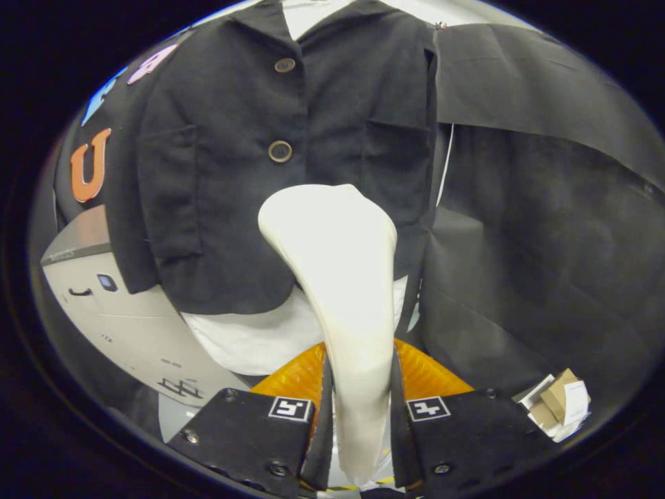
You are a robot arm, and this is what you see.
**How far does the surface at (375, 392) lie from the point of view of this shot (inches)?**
~3.6 in.

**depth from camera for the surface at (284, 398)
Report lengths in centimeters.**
~6.7 cm.

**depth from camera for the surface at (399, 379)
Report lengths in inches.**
~3.4 in.

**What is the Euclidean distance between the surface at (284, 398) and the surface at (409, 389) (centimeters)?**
~5.6 cm.

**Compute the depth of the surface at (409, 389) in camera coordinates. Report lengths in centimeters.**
~7.9 cm.

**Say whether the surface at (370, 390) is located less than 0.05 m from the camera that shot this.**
No.

